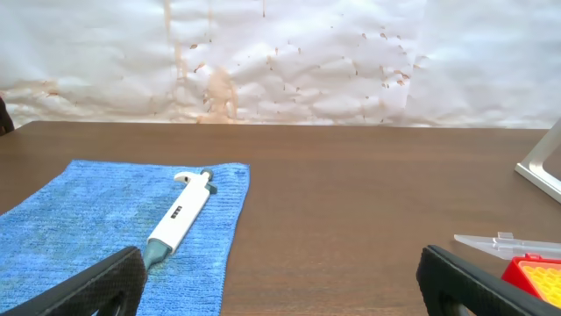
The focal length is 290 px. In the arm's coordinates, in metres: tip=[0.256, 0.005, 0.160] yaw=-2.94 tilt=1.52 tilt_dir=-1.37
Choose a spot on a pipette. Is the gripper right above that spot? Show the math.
Pipette: pixel (180, 219)
Going straight down, the gripper lands: below the image
Offset right in the image ≈ -0.115 m
Offset up in the image ≈ 0.176 m
Image right, in the arm's axes = (cos(yaw), sin(yaw)) = (cos(-2.94), sin(-2.94)) = (-0.980, -0.200)
Image up, in the arm's axes = (-sin(yaw), cos(yaw)) = (0.200, -0.980)
Move = offset right × image right + offset up × image up = -0.115 × (-0.980, -0.200) + 0.176 × (0.200, -0.980) = (0.148, -0.149) m
Goal = tip + move = (0.256, 0.005) + (0.148, -0.149) = (0.404, -0.144) m
Length of the move = √(0.148² + (-0.149)²) = 0.210 m
Lined up (within 0.02 m)? 0.210 ≥ 0.02, so no
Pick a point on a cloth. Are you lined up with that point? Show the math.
Cloth: pixel (79, 229)
Going straight down, the gripper lands: below the image
Offset right in the image ≈ -0.241 m
Offset up in the image ≈ 0.171 m
Image right, in the arm's axes = (cos(yaw), sin(yaw)) = (cos(-2.94), sin(-2.94)) = (-0.980, -0.200)
Image up, in the arm's axes = (-sin(yaw), cos(yaw)) = (0.200, -0.980)
Move = offset right × image right + offset up × image up = -0.241 × (-0.980, -0.200) + 0.171 × (0.200, -0.980) = (0.270, -0.119) m
Goal = tip + move = (0.256, 0.005) + (0.270, -0.119) = (0.526, -0.114) m
Length of the move = √(0.270² + (-0.119)²) = 0.295 m
Lined up (within 0.02 m)? 0.295 ≥ 0.02, so no
